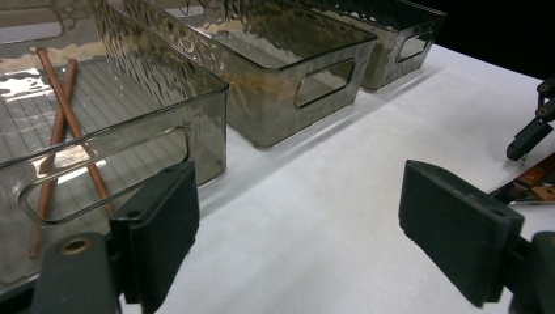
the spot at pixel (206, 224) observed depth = 19cm
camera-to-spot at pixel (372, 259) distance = 18cm
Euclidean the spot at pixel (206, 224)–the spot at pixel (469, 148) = 27cm
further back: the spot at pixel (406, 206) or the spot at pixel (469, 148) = the spot at pixel (469, 148)
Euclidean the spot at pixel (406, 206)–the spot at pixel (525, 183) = 22cm
